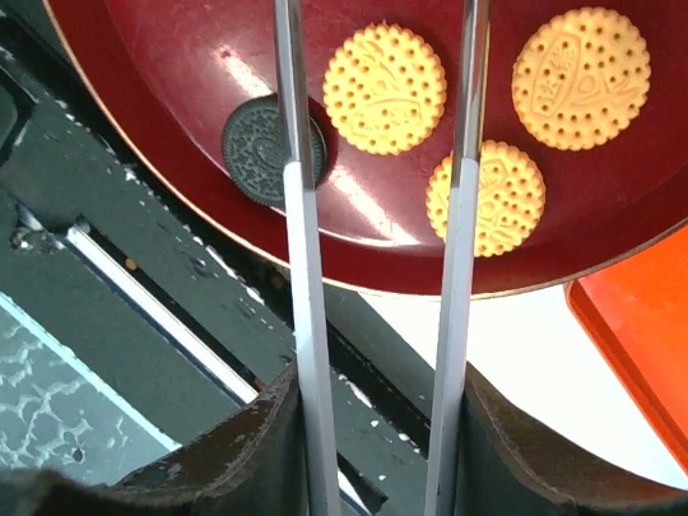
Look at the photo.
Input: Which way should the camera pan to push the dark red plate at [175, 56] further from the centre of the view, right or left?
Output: Right
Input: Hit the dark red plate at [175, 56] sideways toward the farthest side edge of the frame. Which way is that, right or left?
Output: Right
